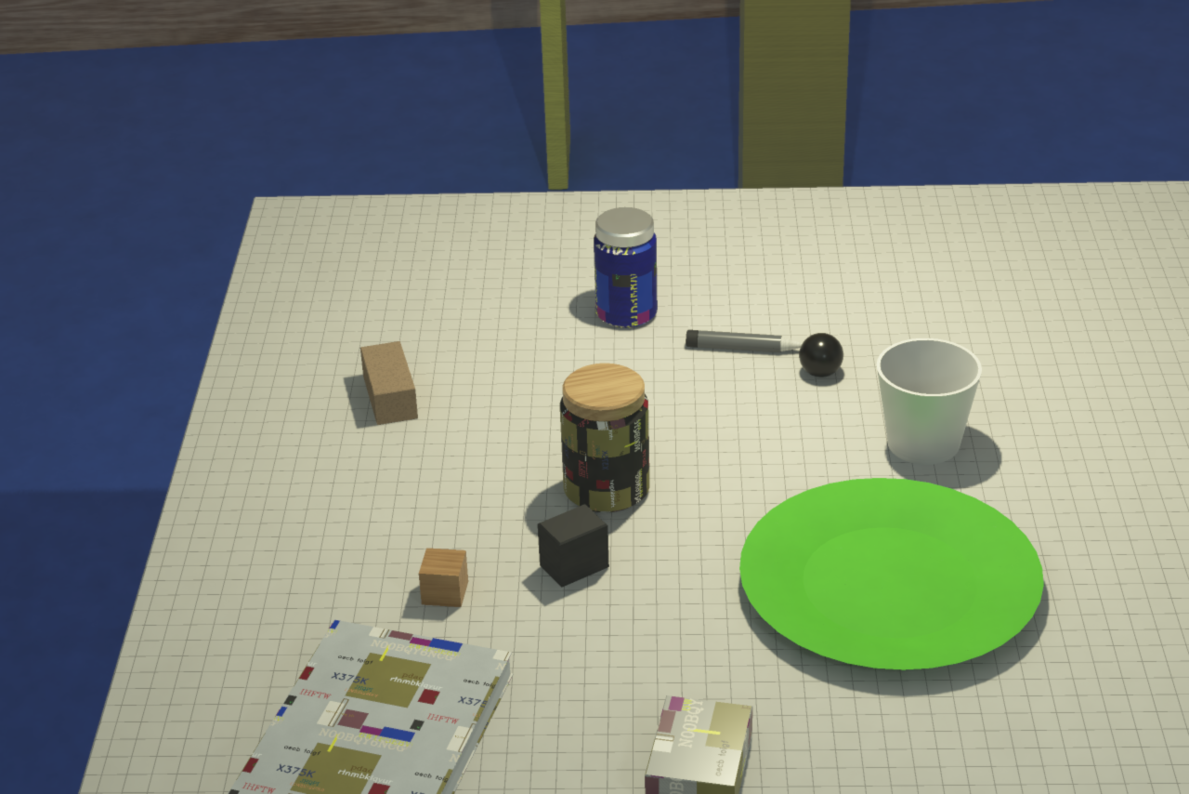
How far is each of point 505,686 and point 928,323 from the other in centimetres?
64.5

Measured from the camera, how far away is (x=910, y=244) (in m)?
2.224

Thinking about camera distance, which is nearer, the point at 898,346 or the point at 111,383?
the point at 898,346

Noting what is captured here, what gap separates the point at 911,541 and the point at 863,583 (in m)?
0.071

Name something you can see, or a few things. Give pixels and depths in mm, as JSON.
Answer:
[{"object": "cup", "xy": [934, 413], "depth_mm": 1868}, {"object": "block", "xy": [573, 545], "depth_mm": 1769}]

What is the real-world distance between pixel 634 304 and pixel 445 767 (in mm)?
638

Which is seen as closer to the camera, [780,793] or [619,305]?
[780,793]

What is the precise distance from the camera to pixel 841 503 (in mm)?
1850

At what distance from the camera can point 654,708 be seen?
1664 millimetres

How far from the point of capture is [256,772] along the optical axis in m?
1.587

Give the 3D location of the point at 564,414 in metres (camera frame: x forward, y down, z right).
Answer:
(1.830, 0.015, -0.026)

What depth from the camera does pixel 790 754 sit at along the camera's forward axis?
1.619 m

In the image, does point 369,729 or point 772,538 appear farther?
point 772,538

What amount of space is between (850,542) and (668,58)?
7.582ft

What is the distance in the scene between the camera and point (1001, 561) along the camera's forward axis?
5.845 ft

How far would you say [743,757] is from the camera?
1593mm

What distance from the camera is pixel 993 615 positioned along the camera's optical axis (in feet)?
5.664

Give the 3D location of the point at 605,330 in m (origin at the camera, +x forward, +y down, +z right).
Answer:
(2.108, -0.065, 0.010)
